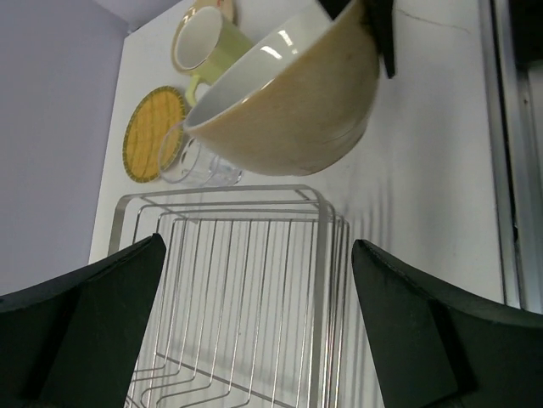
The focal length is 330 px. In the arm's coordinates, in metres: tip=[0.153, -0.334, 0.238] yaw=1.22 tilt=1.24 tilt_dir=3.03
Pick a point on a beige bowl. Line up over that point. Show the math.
Beige bowl: at (299, 123)
Spot straight below the gripper: (396, 277)
Offset right in the image ≈ 0.024 m, after correcting for the viewing angle (in raw pixels, the point is left of the landing spot)
Offset up in the image ≈ 0.054 m
Image right, in the arm's axes = (cos(yaw), sin(yaw)) = (cos(1.22), sin(1.22)) = (0.344, 0.939)
Image up, in the arm's axes = (-sin(yaw), cos(yaw)) = (-0.939, 0.344)
Move = offset right × image right + offset up × image up = 0.024 × (0.344, 0.939) + 0.054 × (-0.939, 0.344) = (-0.042, 0.041) m
New position = tip + move = (0.153, -0.334) + (-0.042, 0.041) = (0.111, -0.293) m
Distance to move = √((-0.042)² + 0.041²) = 0.059 m
Already lined up (within 0.02 m)? 0.059 ≥ 0.02, so no
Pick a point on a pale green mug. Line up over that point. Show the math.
Pale green mug: at (208, 44)
Spot straight below the gripper: (396, 277)
Offset right in the image ≈ -0.168 m
Offset up in the image ≈ 0.279 m
Image right, in the arm's axes = (cos(yaw), sin(yaw)) = (cos(1.22), sin(1.22)) = (0.344, 0.939)
Image up, in the arm's axes = (-sin(yaw), cos(yaw)) = (-0.939, 0.344)
Move = offset right × image right + offset up × image up = -0.168 × (0.344, 0.939) + 0.279 × (-0.939, 0.344) = (-0.320, -0.062) m
New position = tip + move = (0.153, -0.334) + (-0.320, -0.062) = (-0.167, -0.396) m
Distance to move = √((-0.320)² + (-0.062)²) = 0.326 m
Already lined up (within 0.02 m)? 0.326 ≥ 0.02, so no
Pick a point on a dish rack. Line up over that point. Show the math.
Dish rack: at (243, 331)
Spot straight below the gripper: (396, 277)
Offset right in the image ≈ -0.194 m
Offset up in the image ≈ -0.059 m
Image right, in the arm's axes = (cos(yaw), sin(yaw)) = (cos(1.22), sin(1.22)) = (0.344, 0.939)
Image up, in the arm's axes = (-sin(yaw), cos(yaw)) = (-0.939, 0.344)
Move = offset right × image right + offset up × image up = -0.194 × (0.344, 0.939) + (-0.059) × (-0.939, 0.344) = (-0.011, -0.202) m
New position = tip + move = (0.153, -0.334) + (-0.011, -0.202) = (0.142, -0.536) m
Distance to move = √((-0.011)² + (-0.202)²) = 0.202 m
Already lined up (within 0.02 m)? 0.202 ≥ 0.02, so no
